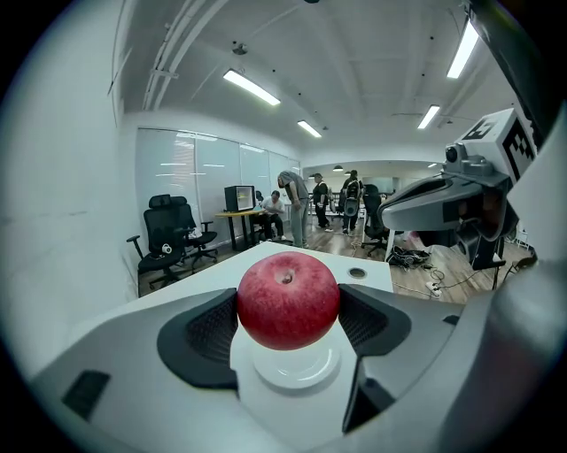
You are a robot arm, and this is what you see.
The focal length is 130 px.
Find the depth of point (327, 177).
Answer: 5.79 m
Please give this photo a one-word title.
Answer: Grasp
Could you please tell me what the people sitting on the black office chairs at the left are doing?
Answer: The black office chairs at the left are actually empty.
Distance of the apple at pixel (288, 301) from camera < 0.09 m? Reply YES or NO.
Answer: YES
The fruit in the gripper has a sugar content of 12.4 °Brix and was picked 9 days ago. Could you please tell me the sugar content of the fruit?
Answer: 12.4 °Brix
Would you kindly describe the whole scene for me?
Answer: A gripper holds a piece of fruit above a white table in a bright room with white walls and ceiling lights. In the background there are several people, black office chairs and a desk with a monitor. Some robotic equipment and cables can be seen on the right.
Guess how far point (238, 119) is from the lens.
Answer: 2.63 m
